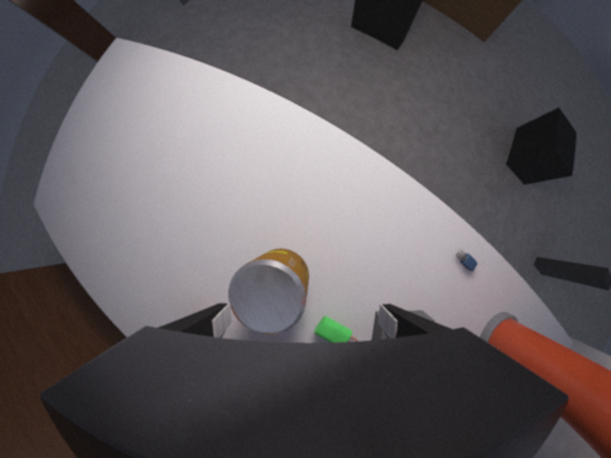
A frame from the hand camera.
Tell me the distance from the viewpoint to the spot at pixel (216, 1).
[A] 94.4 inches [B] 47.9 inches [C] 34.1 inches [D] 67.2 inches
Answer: [B] 47.9 inches
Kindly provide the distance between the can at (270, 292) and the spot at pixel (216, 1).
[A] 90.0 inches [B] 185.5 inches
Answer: [A] 90.0 inches
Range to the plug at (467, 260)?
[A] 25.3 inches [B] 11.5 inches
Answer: [B] 11.5 inches
